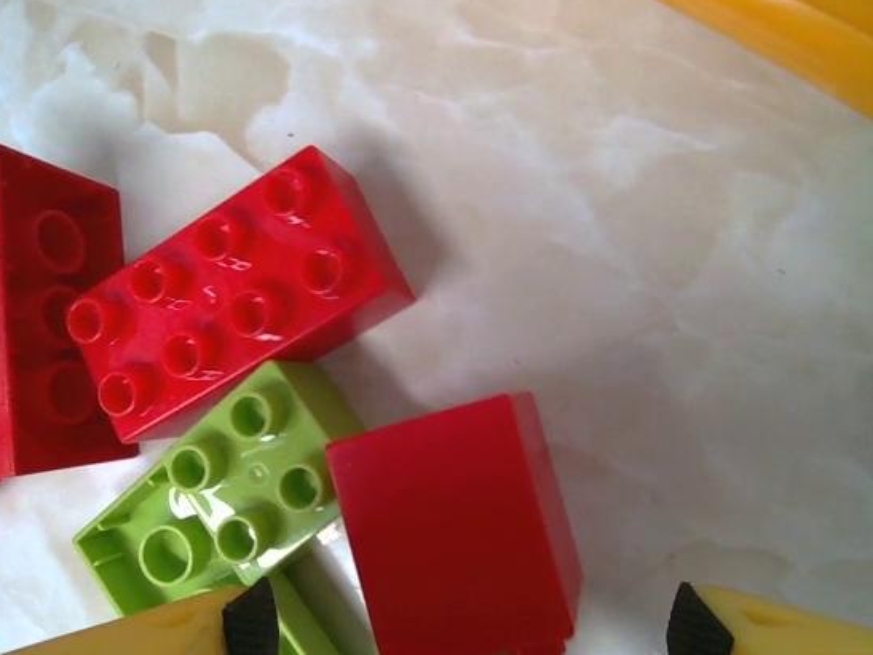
To bring the jaws onto the red lego near <454, 534> vertically in the wrist view, the gripper should travel 9 mm up.
To be level with the red lego near <454, 534>, the gripper must still advance 9 mm.
Pointing the TCP at the red eight-stud brick near <227, 302> means moving it in the image up.
Relative to the end effector, the red eight-stud brick near <227, 302> falls on the left.
The axial distance from the jaws to the red eight-stud brick near <227, 302> is 46 mm.
